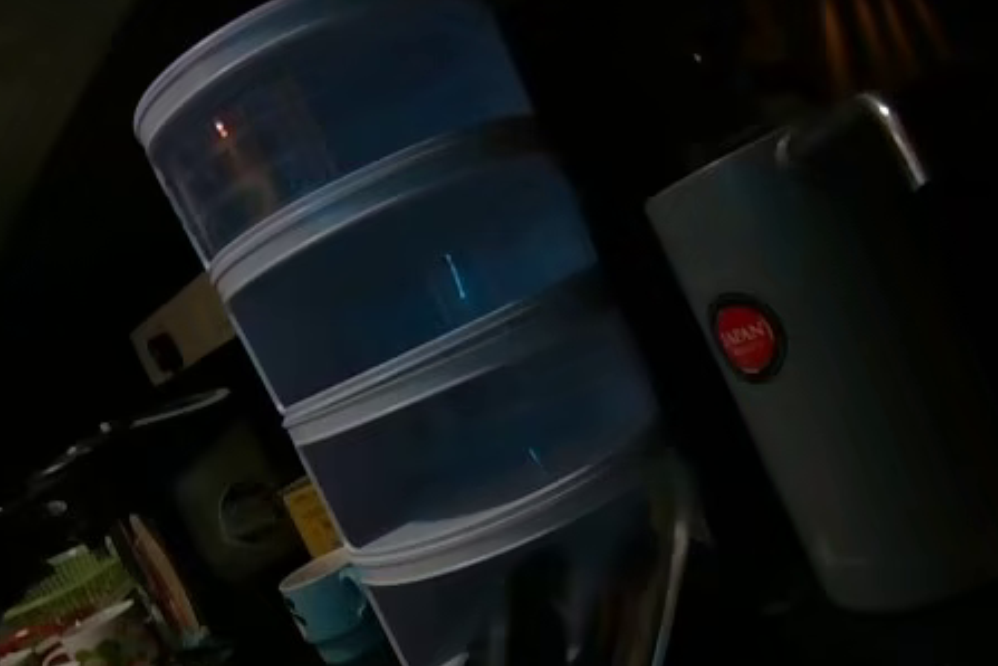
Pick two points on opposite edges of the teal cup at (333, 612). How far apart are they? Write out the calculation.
Physical size ≈ 8.7 cm
Edges: (309, 564), (356, 658)
Size in the image = √((356 − 309)² + (658 − 564)²) = 105 px
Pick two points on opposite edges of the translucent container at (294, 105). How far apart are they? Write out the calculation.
Physical size ≈ 20.7 cm
Edges: (157, 169), (490, 15)
Size in the image = √((490 − 157)² + (169 − 15)²) = 367 px
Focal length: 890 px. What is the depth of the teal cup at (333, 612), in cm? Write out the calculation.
Depth = focal length × physical size / size in the image = 890 × 8.7 / 105 = 73.7 cm
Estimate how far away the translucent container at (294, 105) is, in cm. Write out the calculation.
Depth = focal length × physical size / size in the image = 890 × 20.7 / 367 = 50.2 cm
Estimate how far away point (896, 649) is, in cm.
41.6
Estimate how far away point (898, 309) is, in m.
0.397
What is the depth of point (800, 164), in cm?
37.9
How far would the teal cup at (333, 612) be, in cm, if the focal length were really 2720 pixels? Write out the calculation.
Depth = focal length × physical size / size in the image = 2720 × 8.7 / 105 = 225.4 cm
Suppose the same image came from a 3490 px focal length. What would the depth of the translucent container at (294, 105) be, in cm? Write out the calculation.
Depth = focal length × physical size / size in the image = 3490 × 20.7 / 367 = 196.8 cm
